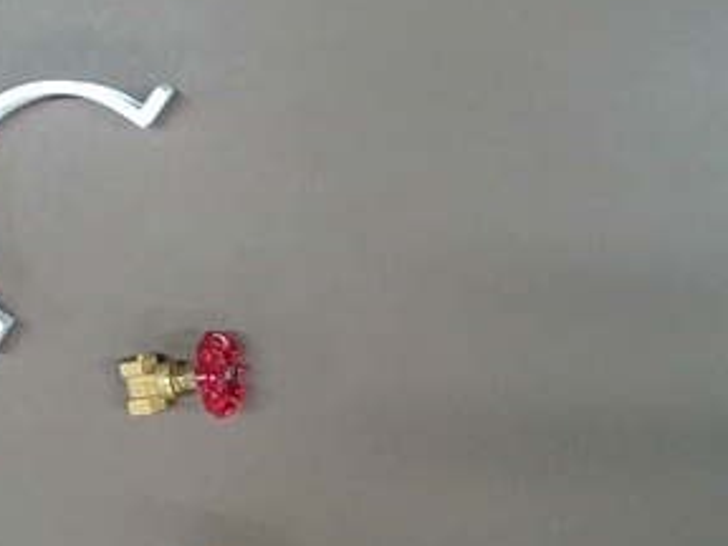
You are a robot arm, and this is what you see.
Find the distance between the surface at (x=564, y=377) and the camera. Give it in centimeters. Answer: about 62.0 centimeters
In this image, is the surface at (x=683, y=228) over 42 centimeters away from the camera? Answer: yes
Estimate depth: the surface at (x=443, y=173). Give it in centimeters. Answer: about 60.1 centimeters
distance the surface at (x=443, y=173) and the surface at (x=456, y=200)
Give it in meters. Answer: about 0.018 meters
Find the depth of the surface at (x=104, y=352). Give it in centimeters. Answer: about 60.3 centimeters
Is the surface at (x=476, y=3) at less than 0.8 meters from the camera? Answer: yes
